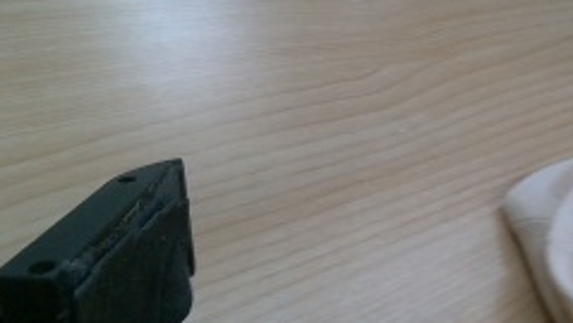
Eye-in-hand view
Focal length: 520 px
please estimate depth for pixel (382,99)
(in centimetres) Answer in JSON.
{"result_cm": 20.4}
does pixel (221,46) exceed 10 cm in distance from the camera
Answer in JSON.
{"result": true}
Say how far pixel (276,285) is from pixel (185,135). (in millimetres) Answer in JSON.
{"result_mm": 63}
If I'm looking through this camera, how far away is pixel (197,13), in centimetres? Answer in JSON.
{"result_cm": 22.8}
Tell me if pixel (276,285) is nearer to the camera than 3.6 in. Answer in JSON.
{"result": false}
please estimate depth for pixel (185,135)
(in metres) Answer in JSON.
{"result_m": 0.180}
